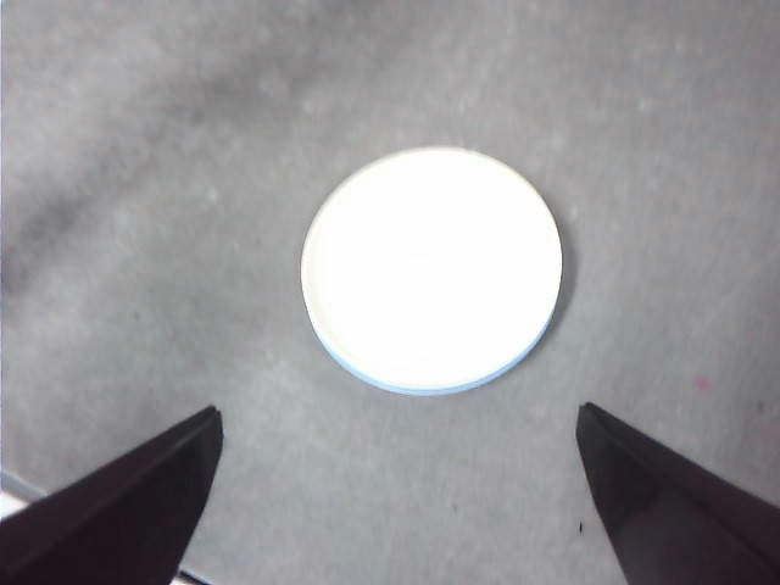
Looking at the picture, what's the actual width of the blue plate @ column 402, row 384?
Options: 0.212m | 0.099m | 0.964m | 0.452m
0.212m
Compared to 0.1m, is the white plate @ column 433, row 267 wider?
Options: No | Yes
Yes
